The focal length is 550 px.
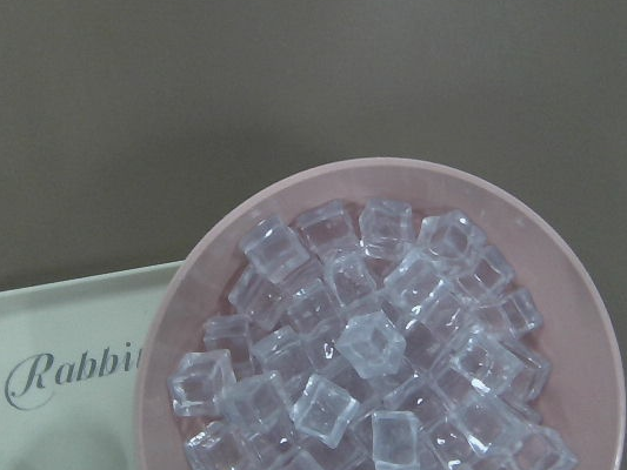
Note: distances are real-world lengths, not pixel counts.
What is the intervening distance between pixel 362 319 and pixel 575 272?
3.77 inches

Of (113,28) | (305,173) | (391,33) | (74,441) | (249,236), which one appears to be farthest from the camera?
(391,33)

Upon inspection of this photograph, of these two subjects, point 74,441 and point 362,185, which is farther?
point 74,441

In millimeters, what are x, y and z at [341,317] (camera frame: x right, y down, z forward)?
(14, 40, 263)

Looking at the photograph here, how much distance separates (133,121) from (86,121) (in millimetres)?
25

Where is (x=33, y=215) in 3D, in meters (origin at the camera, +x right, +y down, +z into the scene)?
(-0.153, -0.011, 0.301)

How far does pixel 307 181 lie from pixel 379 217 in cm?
5.6

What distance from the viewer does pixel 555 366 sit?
0.261 metres

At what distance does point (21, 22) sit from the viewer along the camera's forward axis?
30.8 centimetres

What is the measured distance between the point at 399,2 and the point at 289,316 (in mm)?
208

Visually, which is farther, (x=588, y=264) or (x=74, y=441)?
(x=588, y=264)

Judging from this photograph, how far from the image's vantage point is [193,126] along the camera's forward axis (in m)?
0.316

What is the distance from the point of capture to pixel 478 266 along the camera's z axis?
262mm

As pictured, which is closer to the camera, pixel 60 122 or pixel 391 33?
pixel 60 122

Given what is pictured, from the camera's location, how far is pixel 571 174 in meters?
0.344

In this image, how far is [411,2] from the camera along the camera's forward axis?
339 millimetres

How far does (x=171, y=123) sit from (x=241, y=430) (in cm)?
17.4

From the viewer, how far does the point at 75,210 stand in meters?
0.304

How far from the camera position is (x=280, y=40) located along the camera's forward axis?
0.326 m

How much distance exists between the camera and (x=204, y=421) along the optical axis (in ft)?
0.796

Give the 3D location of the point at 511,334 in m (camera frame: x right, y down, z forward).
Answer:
(0.095, 0.048, 0.263)

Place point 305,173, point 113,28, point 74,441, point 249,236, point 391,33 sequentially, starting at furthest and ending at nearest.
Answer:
point 391,33 → point 113,28 → point 74,441 → point 249,236 → point 305,173

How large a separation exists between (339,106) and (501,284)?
14.1 cm
